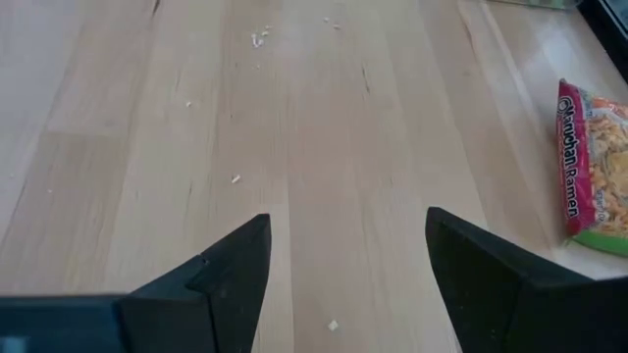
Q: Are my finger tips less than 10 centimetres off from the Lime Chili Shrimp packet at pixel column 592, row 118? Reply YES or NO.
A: NO
